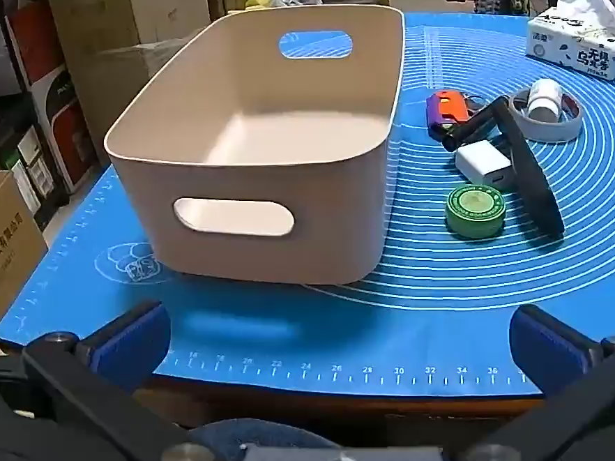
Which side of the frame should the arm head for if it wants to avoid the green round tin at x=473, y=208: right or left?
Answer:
Left
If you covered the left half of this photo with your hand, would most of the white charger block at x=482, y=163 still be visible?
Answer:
Yes
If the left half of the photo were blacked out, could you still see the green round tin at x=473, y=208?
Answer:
Yes
